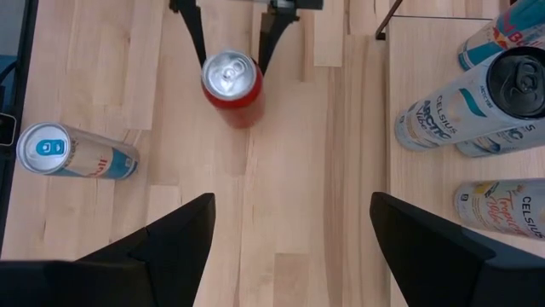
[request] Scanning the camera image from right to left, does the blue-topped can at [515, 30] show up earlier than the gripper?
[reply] yes
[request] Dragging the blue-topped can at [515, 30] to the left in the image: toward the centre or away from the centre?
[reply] toward the centre
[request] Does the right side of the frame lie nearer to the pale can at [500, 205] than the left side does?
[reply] yes
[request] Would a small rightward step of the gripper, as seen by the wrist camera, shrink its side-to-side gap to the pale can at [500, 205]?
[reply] yes
